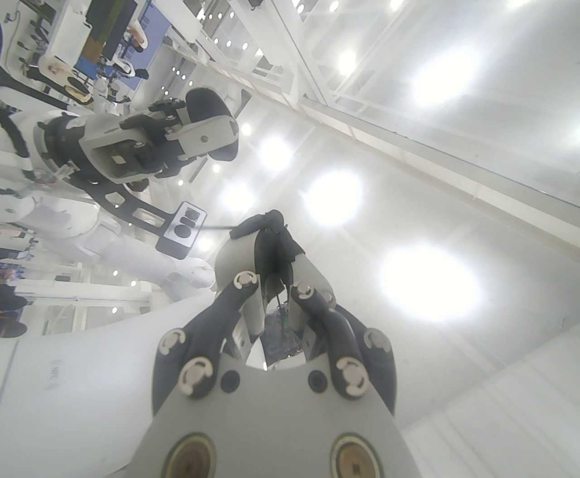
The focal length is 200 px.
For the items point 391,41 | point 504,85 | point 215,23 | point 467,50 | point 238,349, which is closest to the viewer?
point 238,349

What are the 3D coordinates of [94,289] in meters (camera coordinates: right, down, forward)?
(-4.924, 1.379, 5.396)

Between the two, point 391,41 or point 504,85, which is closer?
point 504,85

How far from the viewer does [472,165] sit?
9.396 ft

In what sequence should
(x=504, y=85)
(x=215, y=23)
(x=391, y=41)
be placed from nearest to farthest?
(x=504, y=85)
(x=391, y=41)
(x=215, y=23)

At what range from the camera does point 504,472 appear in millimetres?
2597

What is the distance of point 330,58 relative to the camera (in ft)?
14.972

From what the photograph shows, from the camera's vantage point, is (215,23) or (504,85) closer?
(504,85)

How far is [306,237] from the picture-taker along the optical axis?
15.611ft

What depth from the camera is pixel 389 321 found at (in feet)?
12.773

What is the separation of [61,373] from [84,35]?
229.7 centimetres

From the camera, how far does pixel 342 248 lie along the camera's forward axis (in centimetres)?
435.7

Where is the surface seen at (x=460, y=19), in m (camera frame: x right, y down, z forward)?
(2.787, -3.357, 3.108)

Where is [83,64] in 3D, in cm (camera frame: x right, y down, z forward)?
(-199.4, -176.6, 205.8)

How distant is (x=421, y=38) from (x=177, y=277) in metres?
5.277

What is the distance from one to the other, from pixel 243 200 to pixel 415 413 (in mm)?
5711

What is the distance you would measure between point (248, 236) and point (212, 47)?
755.3cm

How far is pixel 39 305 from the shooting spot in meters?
4.415

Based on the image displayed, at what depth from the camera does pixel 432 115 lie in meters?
3.276

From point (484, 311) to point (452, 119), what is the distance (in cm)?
308.0

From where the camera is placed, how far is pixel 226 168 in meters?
5.858

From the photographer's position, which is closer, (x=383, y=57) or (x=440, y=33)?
(x=440, y=33)

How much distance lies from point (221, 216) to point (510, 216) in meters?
5.747
